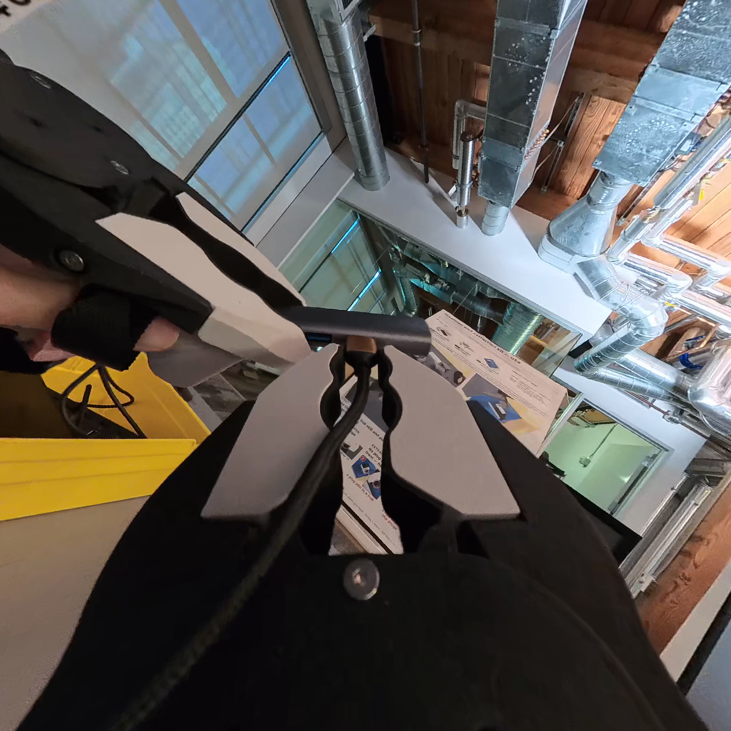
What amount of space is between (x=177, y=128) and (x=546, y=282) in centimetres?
324.3

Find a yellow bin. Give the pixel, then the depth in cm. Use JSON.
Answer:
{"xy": [91, 455], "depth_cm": 28.2}

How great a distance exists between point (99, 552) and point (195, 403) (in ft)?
1.409

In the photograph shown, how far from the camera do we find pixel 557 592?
0.052m

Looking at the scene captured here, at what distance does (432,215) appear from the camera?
122.85 inches

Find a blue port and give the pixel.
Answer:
(320, 337)

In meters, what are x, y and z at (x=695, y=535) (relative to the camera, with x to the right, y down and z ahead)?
(2.277, 1.169, 2.114)

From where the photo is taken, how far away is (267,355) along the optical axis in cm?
12.9

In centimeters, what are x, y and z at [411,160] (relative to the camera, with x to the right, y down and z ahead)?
(49.9, -223.5, 333.7)

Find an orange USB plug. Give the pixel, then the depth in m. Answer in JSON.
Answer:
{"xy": [359, 345], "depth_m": 0.135}

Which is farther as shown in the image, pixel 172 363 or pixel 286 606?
pixel 172 363

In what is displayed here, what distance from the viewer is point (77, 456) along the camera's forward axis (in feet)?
0.897

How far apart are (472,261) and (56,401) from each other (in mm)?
3085

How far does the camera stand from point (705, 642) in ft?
1.830

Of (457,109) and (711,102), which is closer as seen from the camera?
(711,102)

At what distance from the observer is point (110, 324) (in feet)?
0.340

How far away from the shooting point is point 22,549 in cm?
26.1

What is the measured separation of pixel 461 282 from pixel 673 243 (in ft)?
6.772

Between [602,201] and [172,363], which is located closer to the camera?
[172,363]

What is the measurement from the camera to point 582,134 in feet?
7.644

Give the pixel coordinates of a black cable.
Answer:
(316, 455)
